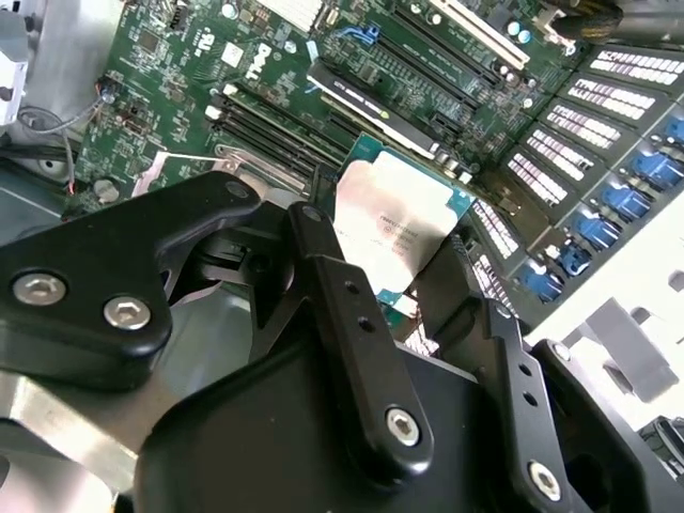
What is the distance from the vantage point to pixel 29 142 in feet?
1.131

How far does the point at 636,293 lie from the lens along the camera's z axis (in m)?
0.403

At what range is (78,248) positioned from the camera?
0.236ft

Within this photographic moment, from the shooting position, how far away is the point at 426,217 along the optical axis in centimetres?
14.5

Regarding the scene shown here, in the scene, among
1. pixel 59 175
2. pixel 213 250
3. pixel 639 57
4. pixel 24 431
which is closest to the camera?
pixel 24 431

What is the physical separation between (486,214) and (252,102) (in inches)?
7.48

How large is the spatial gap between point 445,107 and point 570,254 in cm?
14.1

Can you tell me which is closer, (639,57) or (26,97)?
(639,57)

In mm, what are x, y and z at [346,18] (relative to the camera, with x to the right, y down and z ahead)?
(4, -158, 281)

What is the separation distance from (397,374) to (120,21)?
32.2 centimetres

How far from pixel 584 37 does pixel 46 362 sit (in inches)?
10.96

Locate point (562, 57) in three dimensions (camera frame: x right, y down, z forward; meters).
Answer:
(0.154, -0.137, 0.292)

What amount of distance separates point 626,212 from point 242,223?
0.201 meters

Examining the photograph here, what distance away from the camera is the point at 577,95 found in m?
0.279

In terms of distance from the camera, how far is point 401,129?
0.816ft

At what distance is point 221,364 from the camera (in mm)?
329

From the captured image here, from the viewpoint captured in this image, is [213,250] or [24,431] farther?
[213,250]

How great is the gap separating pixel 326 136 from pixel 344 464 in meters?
0.285

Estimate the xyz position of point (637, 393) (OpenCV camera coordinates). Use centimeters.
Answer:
(20.8, 9.8, 29.3)

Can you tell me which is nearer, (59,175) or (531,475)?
(531,475)

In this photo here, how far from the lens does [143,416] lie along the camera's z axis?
63 millimetres

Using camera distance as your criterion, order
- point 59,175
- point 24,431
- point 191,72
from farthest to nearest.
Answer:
point 59,175 > point 191,72 > point 24,431

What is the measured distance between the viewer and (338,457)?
6.3 cm
